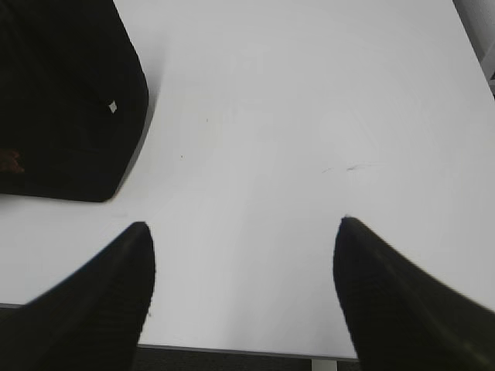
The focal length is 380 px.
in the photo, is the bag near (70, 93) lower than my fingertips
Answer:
No
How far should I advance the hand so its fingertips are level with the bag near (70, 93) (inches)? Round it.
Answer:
9in
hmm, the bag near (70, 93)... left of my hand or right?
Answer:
Left
